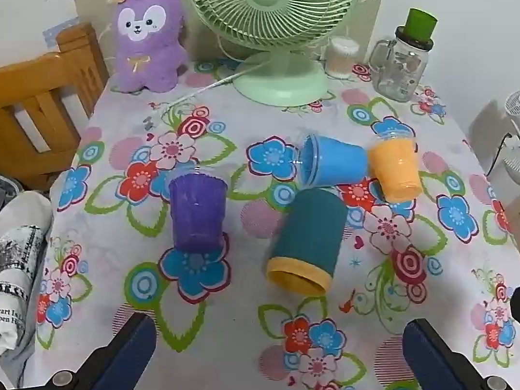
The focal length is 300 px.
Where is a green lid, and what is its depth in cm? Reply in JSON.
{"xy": [420, 25], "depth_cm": 37.3}
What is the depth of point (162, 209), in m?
0.362
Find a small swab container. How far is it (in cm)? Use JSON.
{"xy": [341, 57], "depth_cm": 48.8}
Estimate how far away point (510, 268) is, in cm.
35.8
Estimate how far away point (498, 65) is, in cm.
54.9
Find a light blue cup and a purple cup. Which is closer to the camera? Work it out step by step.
Light blue cup: pixel (333, 160), depth ≈ 34.5 cm
Purple cup: pixel (197, 210), depth ≈ 29.8 cm
Comparison: 29.8 < 34.5
Closer to the camera: purple cup
